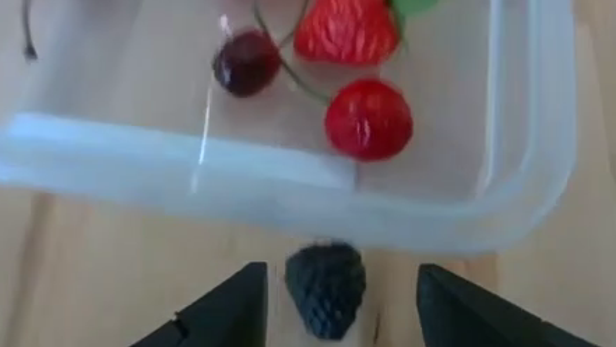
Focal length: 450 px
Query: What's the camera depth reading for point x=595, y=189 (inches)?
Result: Around 6.2 in.
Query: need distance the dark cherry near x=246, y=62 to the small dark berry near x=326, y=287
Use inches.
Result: Around 3.0 in.
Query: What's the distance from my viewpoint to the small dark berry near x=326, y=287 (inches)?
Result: Around 4.7 in.
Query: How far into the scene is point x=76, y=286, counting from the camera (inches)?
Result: Around 5.1 in.
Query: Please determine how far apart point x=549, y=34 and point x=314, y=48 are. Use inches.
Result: Around 3.9 in.
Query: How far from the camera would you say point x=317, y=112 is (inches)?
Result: Around 6.2 in.
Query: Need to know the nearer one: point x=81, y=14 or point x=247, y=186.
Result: Point x=247, y=186.
